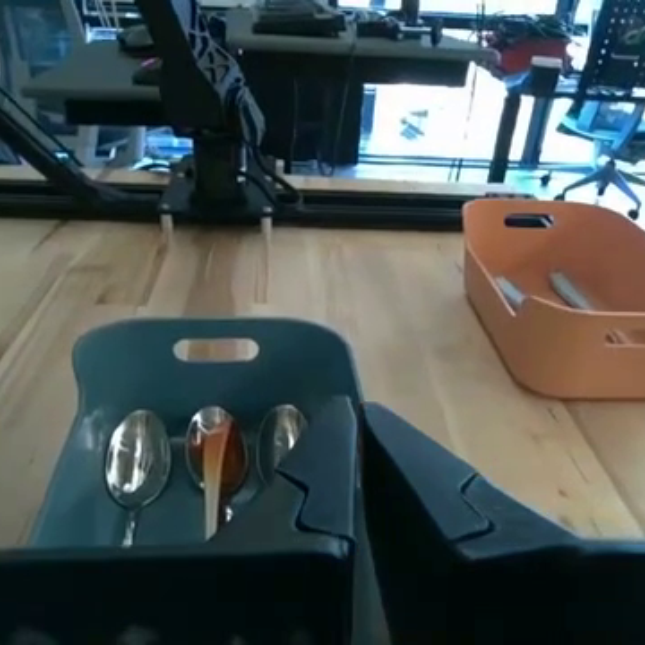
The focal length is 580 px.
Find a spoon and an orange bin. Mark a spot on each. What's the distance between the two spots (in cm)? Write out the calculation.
Spoon: at (137, 459), depth: about 30.9 cm
Orange bin: at (599, 346), depth: about 37.2 cm
Offset in the image plane: about 28.3 cm
Depth offset = 37.2 - 30.9 = 6.3 cm
Straight-line distance = sqrt(offset in the image plane^2 + depth offset^2) = sqrt(28.3^2 + 6.3^2) = 29.0 cm
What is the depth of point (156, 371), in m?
0.330
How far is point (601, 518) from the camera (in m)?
0.319
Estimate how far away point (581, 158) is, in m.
3.335
